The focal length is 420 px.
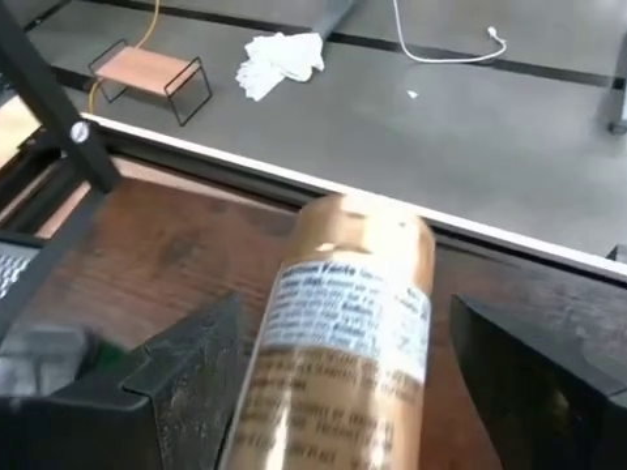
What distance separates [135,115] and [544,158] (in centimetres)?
155.8

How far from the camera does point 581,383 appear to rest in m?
0.062

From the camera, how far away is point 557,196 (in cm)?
130.0

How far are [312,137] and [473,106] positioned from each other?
1.997ft

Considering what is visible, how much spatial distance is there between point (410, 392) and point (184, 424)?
4.5 centimetres

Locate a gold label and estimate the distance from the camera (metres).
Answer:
(349, 325), 0.088 metres

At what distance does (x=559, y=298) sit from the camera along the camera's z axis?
0.964 ft

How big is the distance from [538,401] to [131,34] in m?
2.482

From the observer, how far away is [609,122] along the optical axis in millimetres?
1458

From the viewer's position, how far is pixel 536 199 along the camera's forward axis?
4.287ft

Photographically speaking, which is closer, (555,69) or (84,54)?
(555,69)

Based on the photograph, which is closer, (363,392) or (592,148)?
(363,392)

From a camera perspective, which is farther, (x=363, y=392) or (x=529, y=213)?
(x=529, y=213)

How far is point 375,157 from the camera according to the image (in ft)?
4.876

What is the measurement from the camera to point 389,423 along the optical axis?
0.082 metres

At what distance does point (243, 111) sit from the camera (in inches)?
67.10

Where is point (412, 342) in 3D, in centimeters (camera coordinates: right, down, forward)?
(2.1, 2.3, 9.0)

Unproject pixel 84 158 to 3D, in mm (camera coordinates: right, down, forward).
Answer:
(-130, -43, 238)
